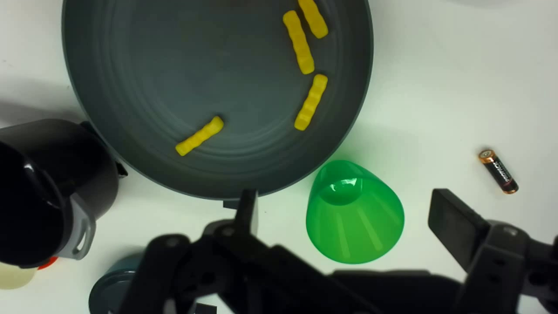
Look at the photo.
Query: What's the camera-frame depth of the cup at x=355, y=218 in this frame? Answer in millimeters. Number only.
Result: 299
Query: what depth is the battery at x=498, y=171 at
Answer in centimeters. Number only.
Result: 30.3
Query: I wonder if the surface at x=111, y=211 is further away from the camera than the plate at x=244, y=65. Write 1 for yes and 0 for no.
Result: 1
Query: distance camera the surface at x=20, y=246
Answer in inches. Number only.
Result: 11.0
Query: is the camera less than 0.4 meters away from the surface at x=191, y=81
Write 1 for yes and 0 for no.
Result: 1
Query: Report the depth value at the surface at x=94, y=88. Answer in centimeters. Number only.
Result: 27.6
